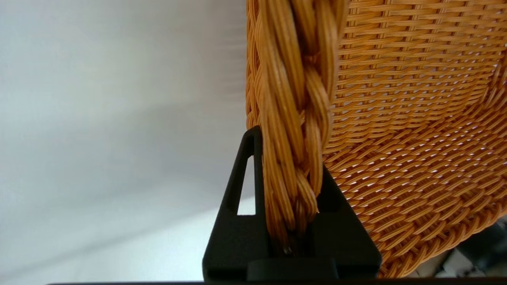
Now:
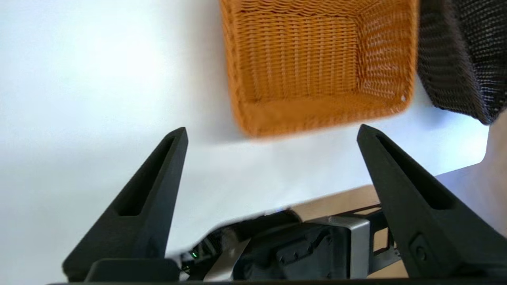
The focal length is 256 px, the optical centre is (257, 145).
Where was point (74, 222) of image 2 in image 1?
out of view
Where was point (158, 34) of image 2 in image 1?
[78, 29]
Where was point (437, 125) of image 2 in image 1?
out of view
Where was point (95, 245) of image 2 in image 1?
on the gripper
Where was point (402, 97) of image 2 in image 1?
out of view
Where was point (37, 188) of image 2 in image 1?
out of view
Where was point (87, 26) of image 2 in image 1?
out of view
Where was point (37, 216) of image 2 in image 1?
out of view
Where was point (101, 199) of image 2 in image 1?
out of view
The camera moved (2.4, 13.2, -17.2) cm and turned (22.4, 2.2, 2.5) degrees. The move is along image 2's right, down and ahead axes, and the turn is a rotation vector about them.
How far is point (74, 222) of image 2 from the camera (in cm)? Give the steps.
In image 1: out of view, so can't triangulate
Estimated depth ≈ 29.8 cm
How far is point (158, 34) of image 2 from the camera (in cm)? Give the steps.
In image 1: (78, 29)
Lens distortion: small
With the camera's turn undone = (78, 29) rotated by (-22.4, -2.2, -2.5) degrees = (77, 142)
Disparity in y = 142 - 34 = 108 px
Pixels from centre = 142 - 145 = -3 px
Depth = (focal length × move down - pixels from centre × move ahead) / disparity = (256 × 13.2 - (-3) × (-17.2)) / 108 = (3379.2 - 51.6) / 108 = 3327.6 / 108 = 30.8 cm
